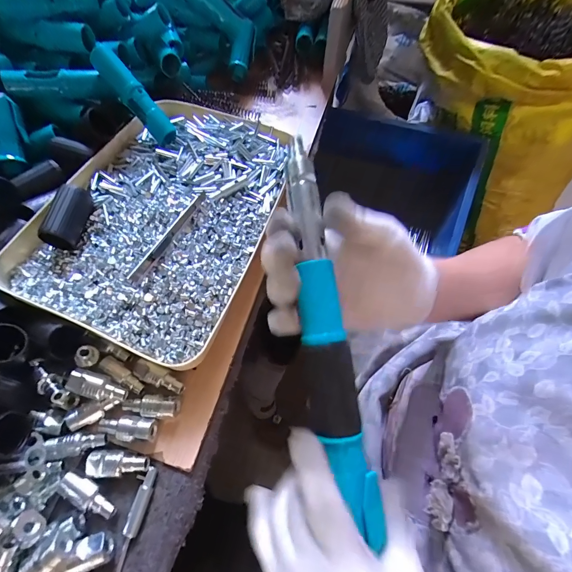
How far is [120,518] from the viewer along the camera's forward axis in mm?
247

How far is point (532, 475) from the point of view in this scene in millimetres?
195

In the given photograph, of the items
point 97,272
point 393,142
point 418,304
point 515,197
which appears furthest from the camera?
point 515,197

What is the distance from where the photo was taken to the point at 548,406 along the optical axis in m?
0.20

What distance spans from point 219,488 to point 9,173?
0.78 meters

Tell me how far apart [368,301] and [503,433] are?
0.12m

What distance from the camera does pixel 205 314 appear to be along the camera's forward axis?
0.936ft

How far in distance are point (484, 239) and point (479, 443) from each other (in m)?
0.84

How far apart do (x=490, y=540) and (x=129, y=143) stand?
524 mm

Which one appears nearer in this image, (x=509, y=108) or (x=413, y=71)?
(x=509, y=108)

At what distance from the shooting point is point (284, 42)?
612 mm

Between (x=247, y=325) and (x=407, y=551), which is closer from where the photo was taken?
(x=407, y=551)

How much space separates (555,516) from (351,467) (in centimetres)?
10.9

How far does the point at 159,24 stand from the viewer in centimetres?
44.6

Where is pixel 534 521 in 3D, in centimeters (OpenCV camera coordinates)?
(13.7, 13.2, 17.8)

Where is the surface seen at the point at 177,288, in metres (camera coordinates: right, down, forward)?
(-0.102, 0.003, 0.282)

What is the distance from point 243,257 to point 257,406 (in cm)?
57.8

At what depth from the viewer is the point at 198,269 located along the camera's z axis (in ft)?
1.00

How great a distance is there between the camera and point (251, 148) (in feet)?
1.32

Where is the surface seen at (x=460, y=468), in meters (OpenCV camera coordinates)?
(0.123, 0.131, 0.225)

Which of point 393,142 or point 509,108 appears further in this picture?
point 393,142

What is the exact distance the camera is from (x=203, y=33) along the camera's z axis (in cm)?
54.0

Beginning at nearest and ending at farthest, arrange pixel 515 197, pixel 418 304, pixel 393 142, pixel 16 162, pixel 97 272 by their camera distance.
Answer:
pixel 418 304 < pixel 97 272 < pixel 16 162 < pixel 393 142 < pixel 515 197
